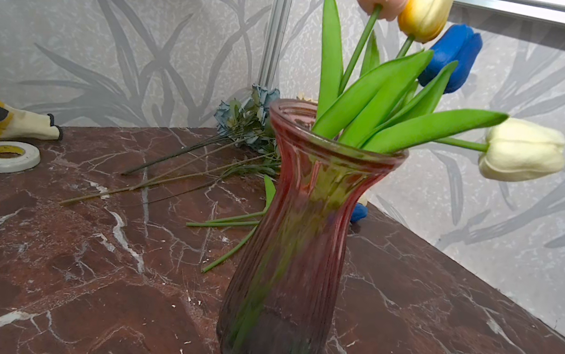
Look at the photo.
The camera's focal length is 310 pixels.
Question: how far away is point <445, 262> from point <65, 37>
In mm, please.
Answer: approx. 792 millimetres

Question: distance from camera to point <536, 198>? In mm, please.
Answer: approx. 498 millimetres

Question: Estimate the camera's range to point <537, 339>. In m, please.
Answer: approx. 0.43 metres

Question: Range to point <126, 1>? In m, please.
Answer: approx. 0.63 metres

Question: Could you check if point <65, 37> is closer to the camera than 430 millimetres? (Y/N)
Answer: N

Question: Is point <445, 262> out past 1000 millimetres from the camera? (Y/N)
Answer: N

